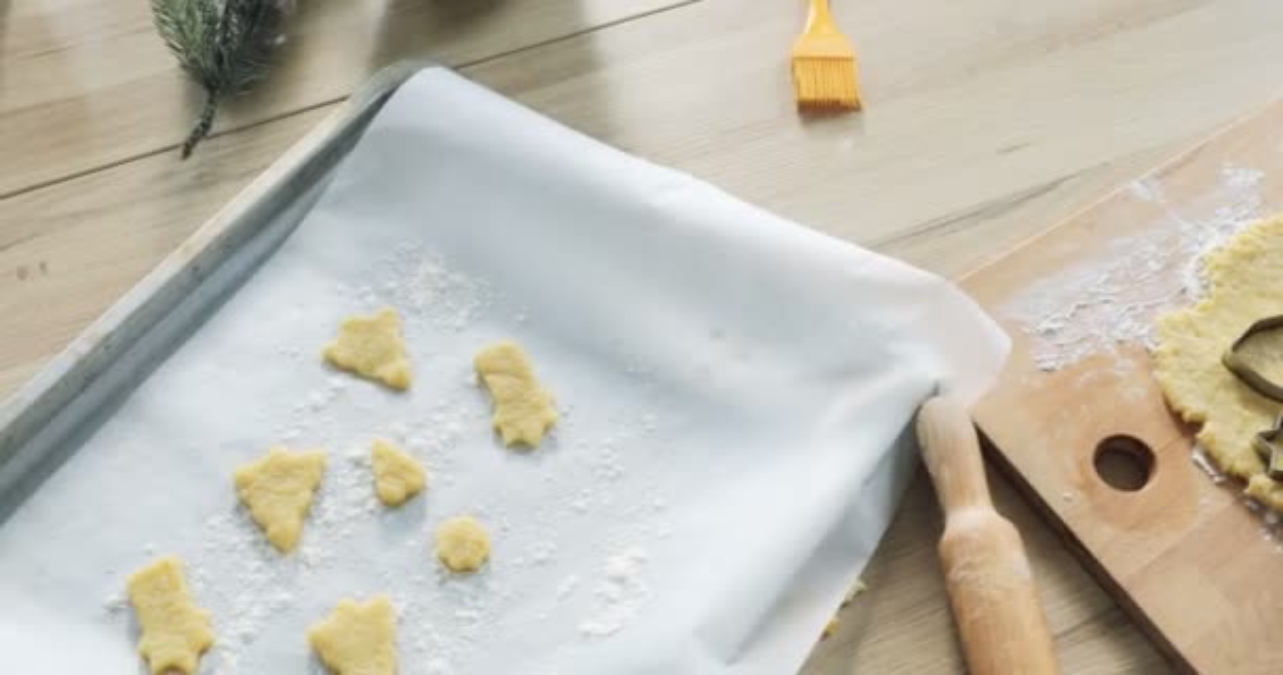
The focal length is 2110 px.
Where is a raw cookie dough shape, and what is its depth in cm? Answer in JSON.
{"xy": [281, 492], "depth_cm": 116.0}
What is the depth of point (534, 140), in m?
1.273
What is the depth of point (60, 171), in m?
1.300
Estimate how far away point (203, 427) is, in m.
1.191
